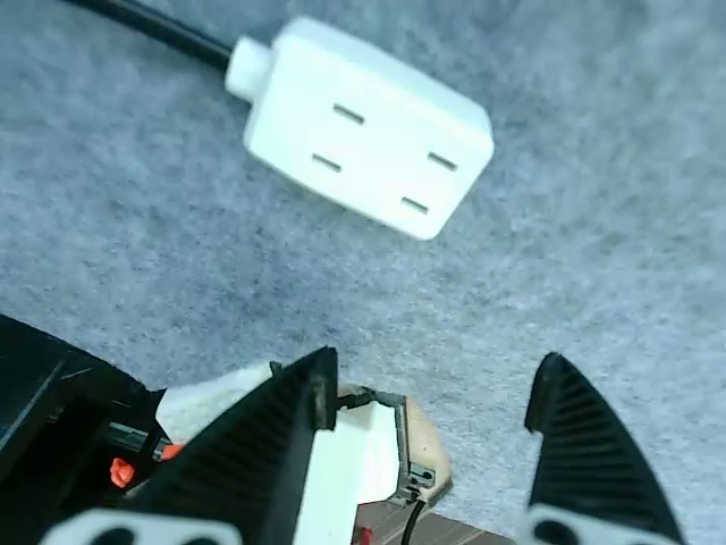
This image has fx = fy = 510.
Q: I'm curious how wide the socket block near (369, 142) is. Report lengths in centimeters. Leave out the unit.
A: 3.2
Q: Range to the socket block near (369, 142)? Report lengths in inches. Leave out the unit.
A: 4.1
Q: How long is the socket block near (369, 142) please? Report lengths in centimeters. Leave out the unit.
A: 5.5
